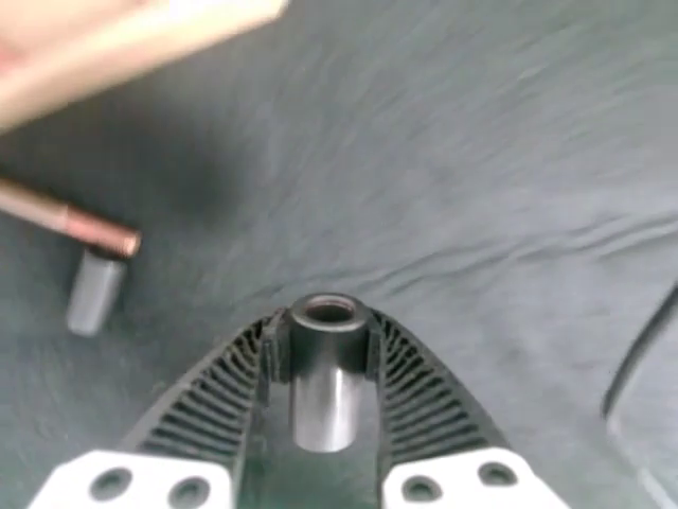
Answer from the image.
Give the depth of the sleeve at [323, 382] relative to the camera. ~0.118m
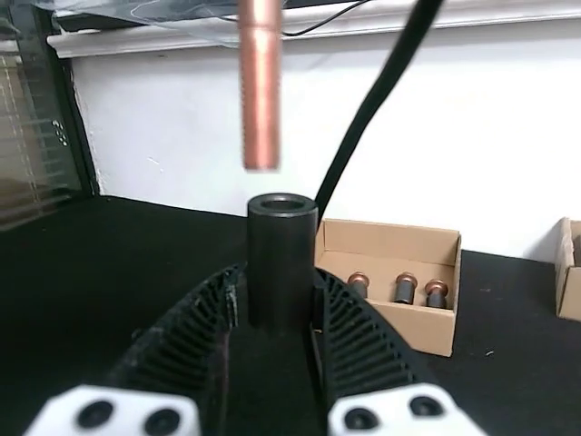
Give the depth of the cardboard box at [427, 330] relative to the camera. ~0.333m
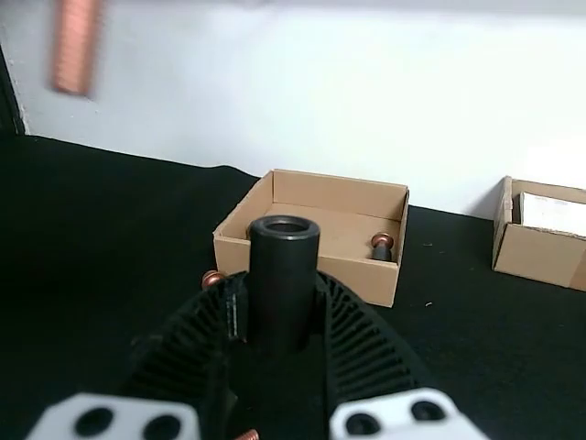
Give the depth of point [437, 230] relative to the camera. ~0.437m
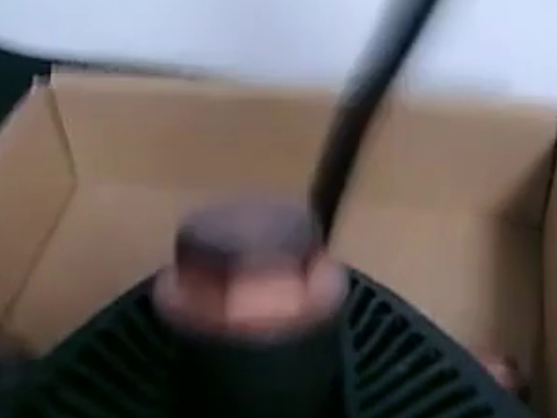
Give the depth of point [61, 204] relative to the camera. ~0.327m
